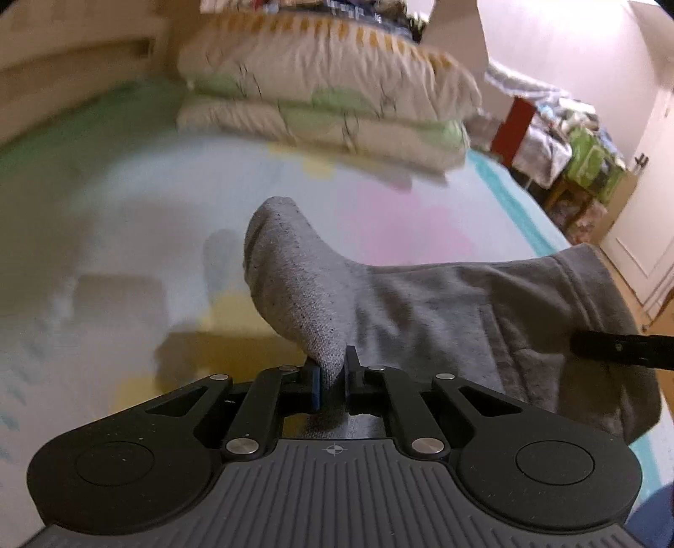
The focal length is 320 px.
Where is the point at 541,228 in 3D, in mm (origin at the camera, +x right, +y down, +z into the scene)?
(516, -137, 644)

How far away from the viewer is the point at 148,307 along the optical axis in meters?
0.232

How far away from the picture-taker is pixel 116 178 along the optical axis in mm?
355

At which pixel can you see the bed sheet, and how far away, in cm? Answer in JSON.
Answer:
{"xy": [127, 236], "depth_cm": 28.3}

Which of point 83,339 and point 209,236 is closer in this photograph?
point 83,339

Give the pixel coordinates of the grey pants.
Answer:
[442,312]

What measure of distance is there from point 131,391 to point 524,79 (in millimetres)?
2124

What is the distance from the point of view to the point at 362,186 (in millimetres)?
498

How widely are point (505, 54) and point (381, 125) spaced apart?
1.523 metres

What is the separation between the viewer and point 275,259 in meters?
0.146

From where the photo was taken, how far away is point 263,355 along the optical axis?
0.233m

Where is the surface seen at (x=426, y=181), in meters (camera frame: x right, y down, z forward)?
(0.194, -0.210, 0.606)

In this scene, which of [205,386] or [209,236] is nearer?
[205,386]

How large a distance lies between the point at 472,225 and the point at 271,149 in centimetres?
38.5

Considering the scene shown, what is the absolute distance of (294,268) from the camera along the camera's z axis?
14.2 centimetres

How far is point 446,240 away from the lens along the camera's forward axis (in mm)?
441

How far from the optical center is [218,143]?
505mm

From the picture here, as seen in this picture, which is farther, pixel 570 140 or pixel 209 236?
pixel 570 140

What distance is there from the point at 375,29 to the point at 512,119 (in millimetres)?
663
